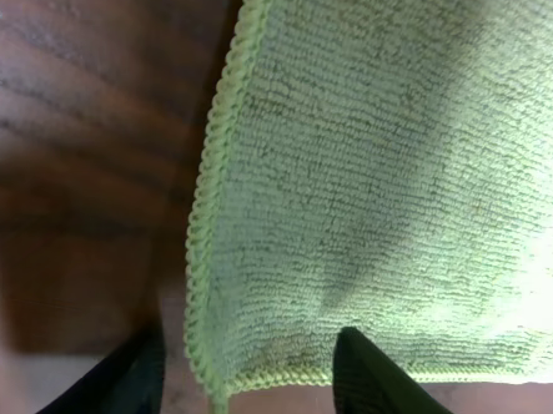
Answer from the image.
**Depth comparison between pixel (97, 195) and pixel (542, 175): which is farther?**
Pixel (542, 175).

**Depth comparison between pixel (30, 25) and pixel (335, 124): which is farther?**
Pixel (335, 124).

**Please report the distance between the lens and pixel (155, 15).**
About 2.7 inches.

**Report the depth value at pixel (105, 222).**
About 3.1 inches.

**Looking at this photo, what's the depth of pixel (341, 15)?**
About 3.0 inches.

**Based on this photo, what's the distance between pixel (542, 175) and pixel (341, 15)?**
About 3.0 inches.

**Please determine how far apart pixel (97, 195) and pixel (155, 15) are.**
About 1.4 inches.

